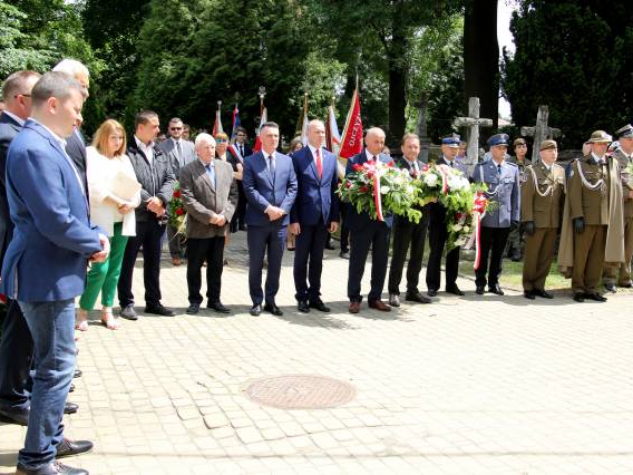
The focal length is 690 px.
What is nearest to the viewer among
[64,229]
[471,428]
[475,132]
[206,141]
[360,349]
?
[64,229]

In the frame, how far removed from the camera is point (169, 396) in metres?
5.48

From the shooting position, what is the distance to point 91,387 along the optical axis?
18.5 feet

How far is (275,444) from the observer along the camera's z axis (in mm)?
4608

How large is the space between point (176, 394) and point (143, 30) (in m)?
28.6

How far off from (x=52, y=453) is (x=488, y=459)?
8.64ft

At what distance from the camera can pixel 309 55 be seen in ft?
93.6

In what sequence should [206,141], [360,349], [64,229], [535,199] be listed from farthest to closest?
[535,199] > [206,141] > [360,349] > [64,229]

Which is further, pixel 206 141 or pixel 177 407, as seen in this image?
pixel 206 141

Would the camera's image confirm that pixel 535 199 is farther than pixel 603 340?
Yes

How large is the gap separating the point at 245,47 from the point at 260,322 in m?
22.8

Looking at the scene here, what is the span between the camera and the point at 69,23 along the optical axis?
1526 inches

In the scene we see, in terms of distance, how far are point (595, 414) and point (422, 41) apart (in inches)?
973

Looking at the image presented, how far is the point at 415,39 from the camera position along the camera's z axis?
86.4 feet

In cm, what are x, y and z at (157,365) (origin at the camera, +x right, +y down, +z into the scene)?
(-144, 115, 630)

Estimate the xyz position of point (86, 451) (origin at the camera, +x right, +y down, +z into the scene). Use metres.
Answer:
(-1.45, 1.34, 4.39)

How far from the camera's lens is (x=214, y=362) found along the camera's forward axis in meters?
6.43

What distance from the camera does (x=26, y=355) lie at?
4797 mm

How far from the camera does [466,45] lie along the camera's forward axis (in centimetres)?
1889

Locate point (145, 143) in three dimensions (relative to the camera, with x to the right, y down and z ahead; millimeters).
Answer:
(-1981, -1091, 8075)

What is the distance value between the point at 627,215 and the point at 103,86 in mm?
37129

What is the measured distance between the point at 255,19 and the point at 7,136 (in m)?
25.6

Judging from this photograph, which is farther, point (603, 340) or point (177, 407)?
point (603, 340)
